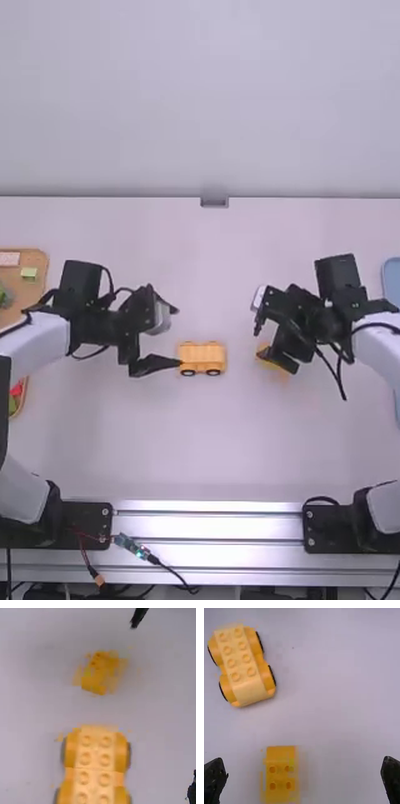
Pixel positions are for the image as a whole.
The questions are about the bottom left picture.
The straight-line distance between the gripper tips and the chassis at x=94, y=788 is 8.0 cm.
